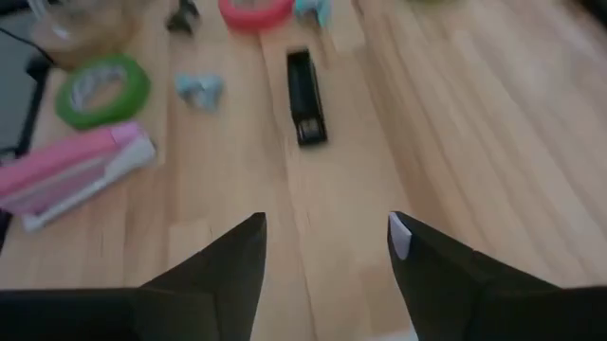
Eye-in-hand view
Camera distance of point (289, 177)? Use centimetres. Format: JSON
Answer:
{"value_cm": 32.8}
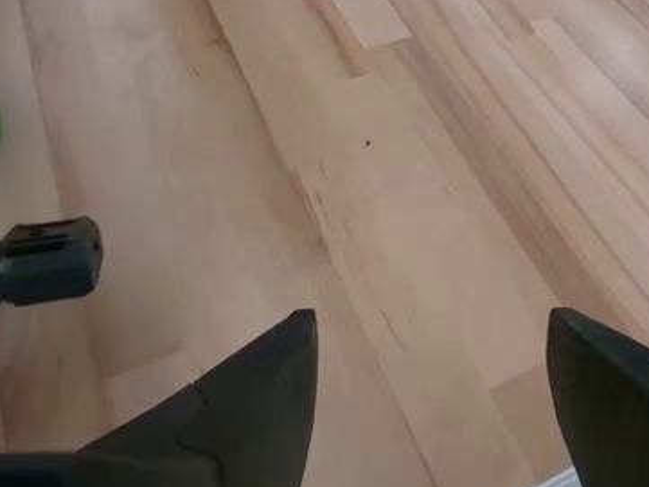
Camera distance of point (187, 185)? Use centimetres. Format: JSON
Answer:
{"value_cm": 38.1}
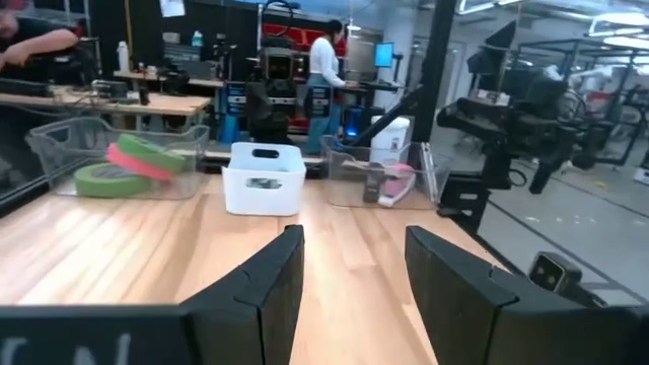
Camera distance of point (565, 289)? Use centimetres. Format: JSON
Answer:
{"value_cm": 39.1}
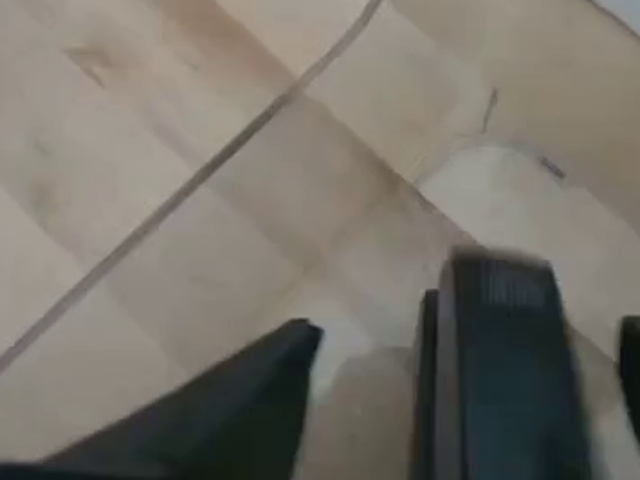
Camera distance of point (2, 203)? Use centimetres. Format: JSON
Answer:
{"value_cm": 21.0}
